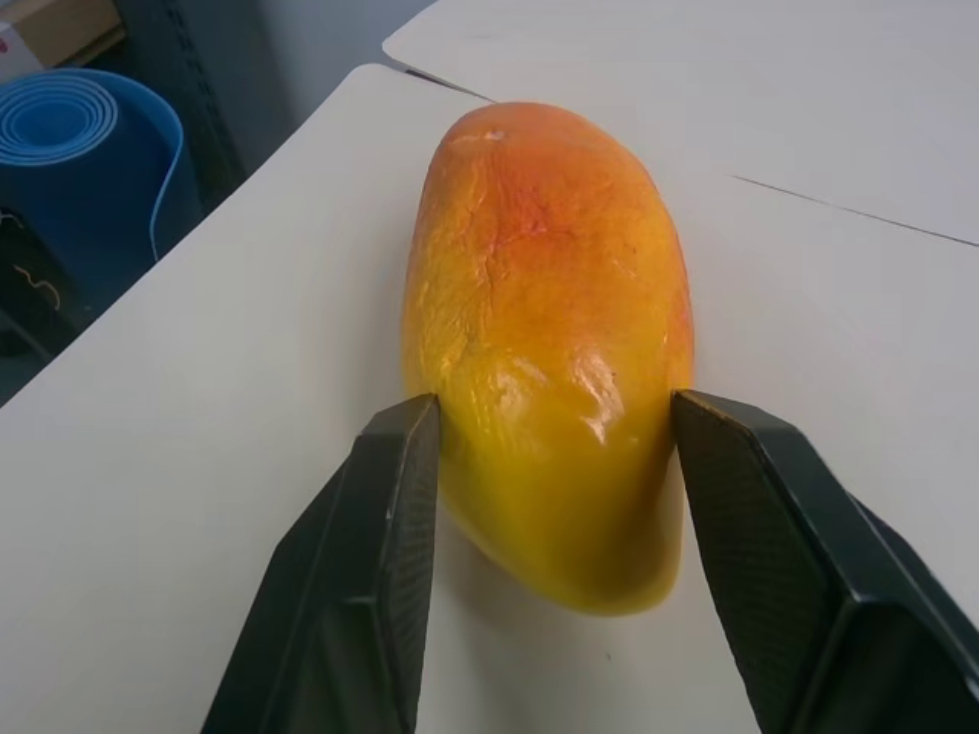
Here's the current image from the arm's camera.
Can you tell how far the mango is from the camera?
9.0 cm
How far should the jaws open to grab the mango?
5.0 cm
